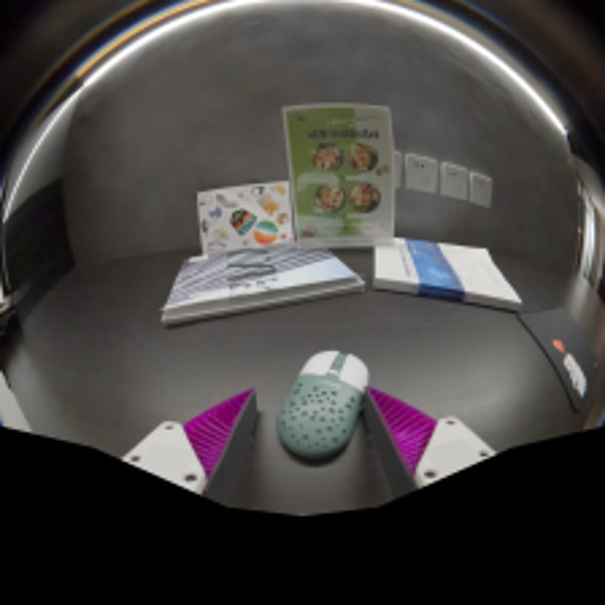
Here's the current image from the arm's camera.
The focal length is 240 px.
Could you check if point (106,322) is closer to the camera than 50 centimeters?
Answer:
Yes.
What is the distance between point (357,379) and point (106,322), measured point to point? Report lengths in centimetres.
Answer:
39.4
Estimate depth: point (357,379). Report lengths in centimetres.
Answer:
17.0
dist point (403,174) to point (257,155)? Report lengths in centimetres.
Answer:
34.0
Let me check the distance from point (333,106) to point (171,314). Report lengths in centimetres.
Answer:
46.1
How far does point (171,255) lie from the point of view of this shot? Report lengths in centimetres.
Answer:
53.7
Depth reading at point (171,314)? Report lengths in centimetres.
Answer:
29.0
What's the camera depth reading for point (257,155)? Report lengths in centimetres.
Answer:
45.4
